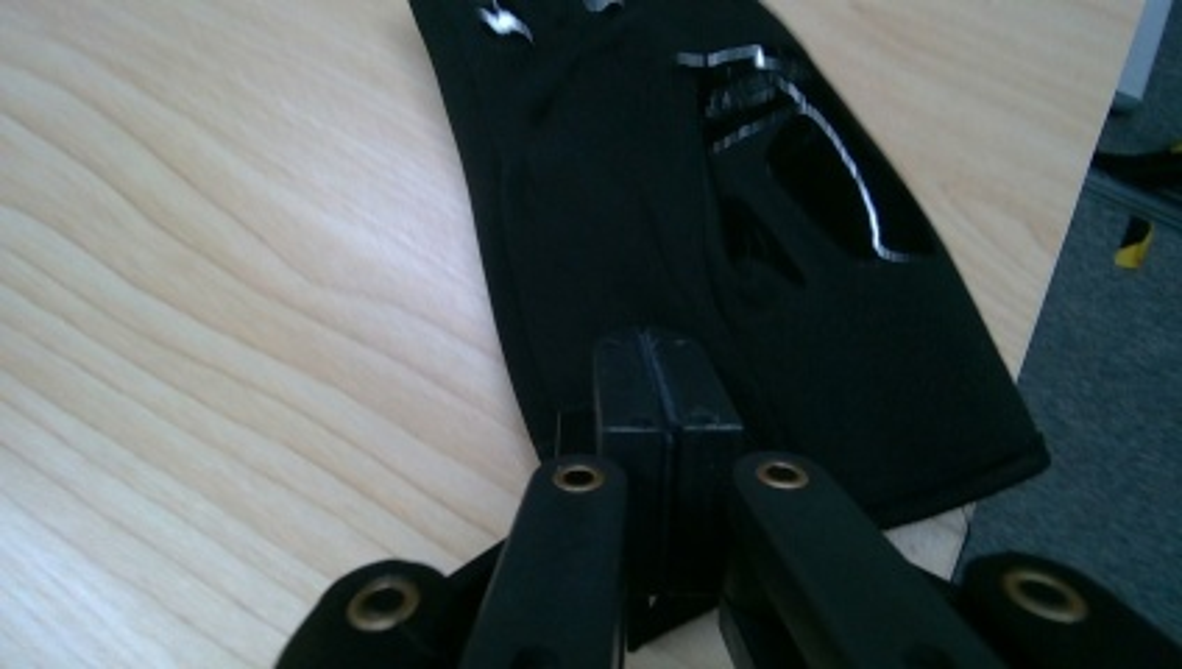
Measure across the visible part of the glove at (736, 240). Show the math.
Actual size ≈ 10.4 cm
Edges: (494, 305), (909, 195)
Size in the image = √((909 - 494)² + (305 - 195)²) = 429 px
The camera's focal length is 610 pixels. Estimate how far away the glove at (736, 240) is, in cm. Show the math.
Depth = focal length · actual size / size in the image = 610 · 10.4 / 429 = 14.8 cm
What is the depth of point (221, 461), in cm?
12.2
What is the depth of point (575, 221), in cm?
13.9
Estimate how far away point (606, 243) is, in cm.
13.6
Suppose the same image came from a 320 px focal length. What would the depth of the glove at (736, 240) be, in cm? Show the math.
Depth = focal length · actual size / size in the image = 320 · 10.4 / 429 = 7.8 cm
